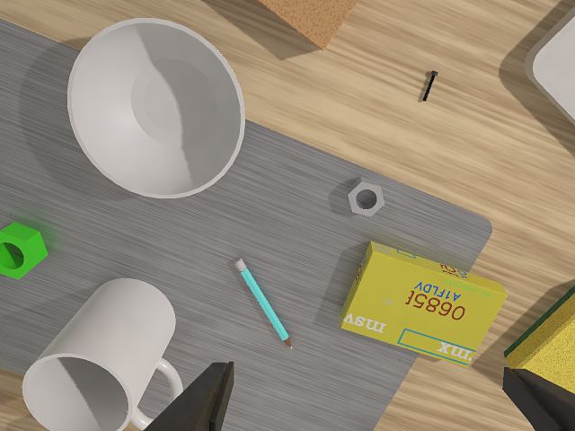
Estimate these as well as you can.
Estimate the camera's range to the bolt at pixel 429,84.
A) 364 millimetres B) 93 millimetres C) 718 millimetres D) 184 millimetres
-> A) 364 millimetres
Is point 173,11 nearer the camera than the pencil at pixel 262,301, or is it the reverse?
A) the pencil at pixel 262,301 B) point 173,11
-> B) point 173,11
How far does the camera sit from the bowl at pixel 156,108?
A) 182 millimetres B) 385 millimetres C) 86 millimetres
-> B) 385 millimetres
